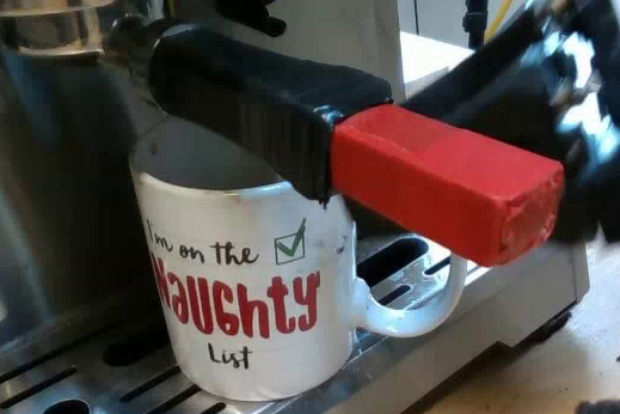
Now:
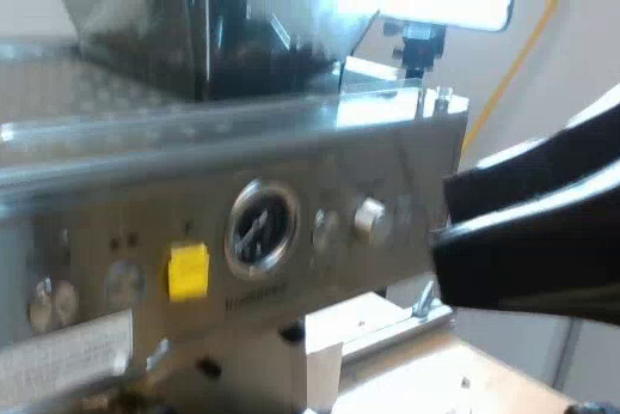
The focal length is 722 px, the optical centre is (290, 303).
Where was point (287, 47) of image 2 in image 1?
out of view
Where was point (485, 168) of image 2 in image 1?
out of view
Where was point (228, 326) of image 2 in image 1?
out of view
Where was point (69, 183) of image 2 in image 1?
out of view
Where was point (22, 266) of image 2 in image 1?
out of view
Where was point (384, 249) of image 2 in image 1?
out of view
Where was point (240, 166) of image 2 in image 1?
out of view
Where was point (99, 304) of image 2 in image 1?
out of view
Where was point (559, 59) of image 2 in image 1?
out of view
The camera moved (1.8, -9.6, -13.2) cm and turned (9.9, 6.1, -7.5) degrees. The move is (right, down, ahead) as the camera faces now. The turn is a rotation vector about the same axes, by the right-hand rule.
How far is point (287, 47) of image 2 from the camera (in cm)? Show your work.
Same point in image 1: out of view, so can't triangulate
Depth by eye ≈ 37.7 cm
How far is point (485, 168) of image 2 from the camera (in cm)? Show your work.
Same point in image 1: out of view, so can't triangulate
Depth by eye ≈ 26.5 cm
